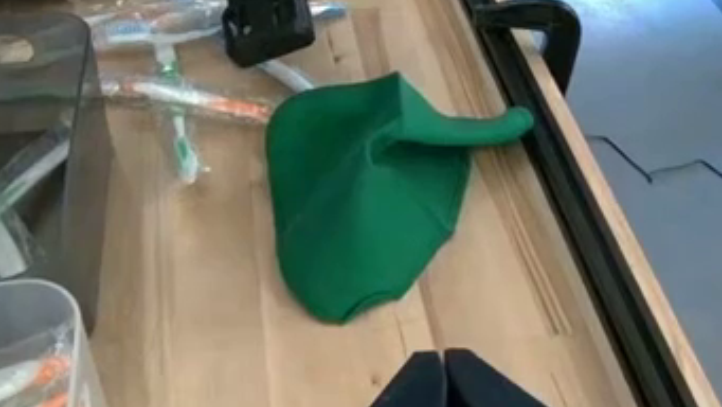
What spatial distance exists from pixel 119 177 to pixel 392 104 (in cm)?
17.6

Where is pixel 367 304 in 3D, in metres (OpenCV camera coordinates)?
(0.004, 0.055, 0.373)

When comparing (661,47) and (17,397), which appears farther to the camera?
(661,47)

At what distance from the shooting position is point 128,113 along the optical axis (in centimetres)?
47.4

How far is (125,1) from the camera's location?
22.32 inches

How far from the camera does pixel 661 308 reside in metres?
0.368

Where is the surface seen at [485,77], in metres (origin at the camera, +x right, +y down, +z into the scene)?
(0.095, -0.094, 0.521)

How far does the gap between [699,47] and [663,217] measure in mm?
823

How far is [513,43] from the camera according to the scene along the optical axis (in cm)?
52.8

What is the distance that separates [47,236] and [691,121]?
1.906 meters

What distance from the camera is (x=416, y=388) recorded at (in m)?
0.085

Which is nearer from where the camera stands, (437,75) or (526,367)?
(526,367)

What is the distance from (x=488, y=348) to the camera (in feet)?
1.183

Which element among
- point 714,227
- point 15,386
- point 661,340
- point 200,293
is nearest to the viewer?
point 15,386

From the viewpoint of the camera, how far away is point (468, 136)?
0.423 meters

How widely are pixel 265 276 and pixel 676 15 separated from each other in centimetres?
232.4

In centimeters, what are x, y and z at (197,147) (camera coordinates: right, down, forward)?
(-10.5, -3.6, 45.4)

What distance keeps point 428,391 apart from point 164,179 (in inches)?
14.84

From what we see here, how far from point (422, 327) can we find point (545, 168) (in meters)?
0.148

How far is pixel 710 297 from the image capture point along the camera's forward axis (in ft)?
4.864

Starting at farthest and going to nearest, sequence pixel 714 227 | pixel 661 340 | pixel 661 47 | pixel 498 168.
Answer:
pixel 661 47 → pixel 714 227 → pixel 498 168 → pixel 661 340

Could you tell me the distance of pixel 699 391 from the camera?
0.332 metres
